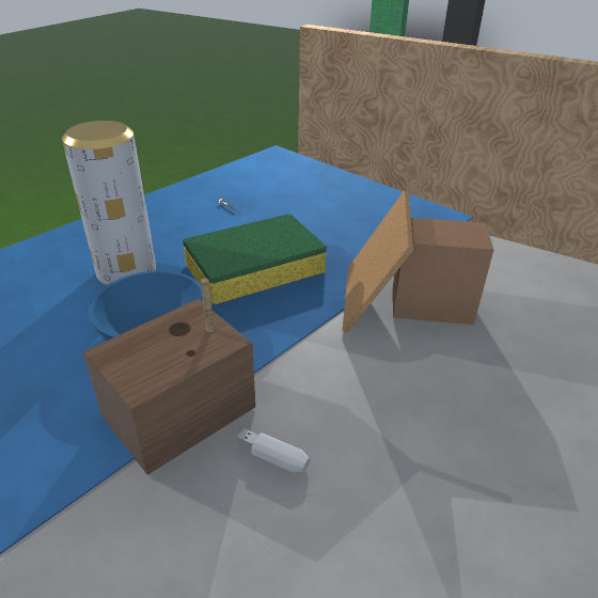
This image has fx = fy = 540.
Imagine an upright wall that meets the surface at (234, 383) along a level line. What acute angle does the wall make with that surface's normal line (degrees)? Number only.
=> 90
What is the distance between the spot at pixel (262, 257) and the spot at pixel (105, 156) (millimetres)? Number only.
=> 149
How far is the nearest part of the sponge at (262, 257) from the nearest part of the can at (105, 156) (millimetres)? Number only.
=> 27
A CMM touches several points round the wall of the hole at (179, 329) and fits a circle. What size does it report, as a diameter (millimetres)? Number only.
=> 14
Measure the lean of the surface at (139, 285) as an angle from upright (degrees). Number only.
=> 21
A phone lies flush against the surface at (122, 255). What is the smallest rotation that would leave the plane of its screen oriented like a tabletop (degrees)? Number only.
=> 90
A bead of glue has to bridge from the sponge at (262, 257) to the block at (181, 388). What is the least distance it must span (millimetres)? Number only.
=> 68
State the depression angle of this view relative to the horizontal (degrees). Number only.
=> 37
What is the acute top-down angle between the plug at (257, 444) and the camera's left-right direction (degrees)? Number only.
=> 27
